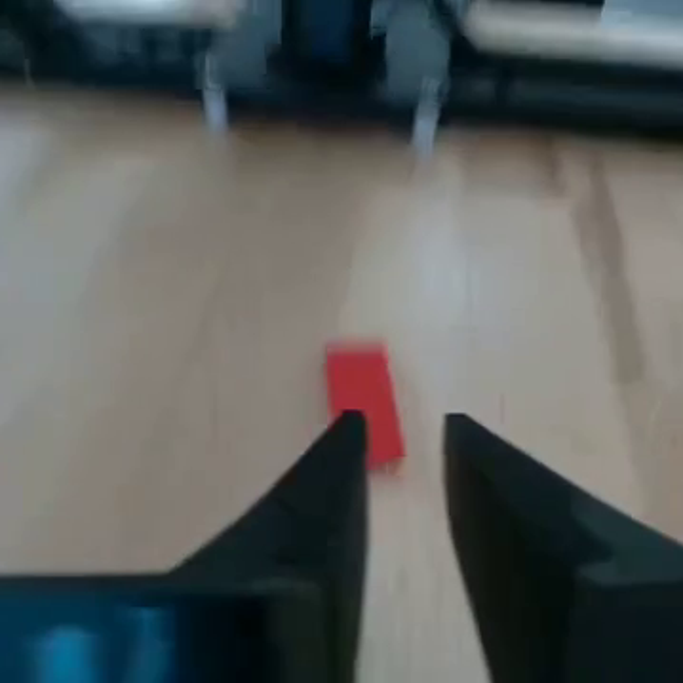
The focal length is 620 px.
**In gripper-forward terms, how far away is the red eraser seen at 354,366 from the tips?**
Estimated 9.1 cm.

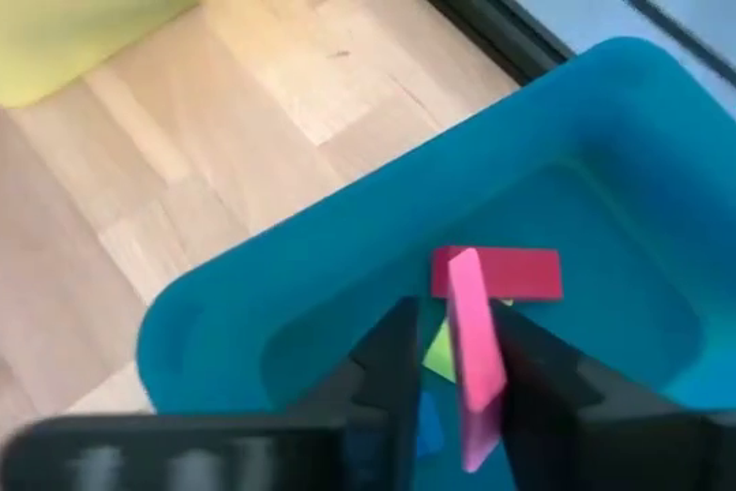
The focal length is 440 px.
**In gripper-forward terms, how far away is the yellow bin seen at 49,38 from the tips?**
Estimated 10.0 cm.

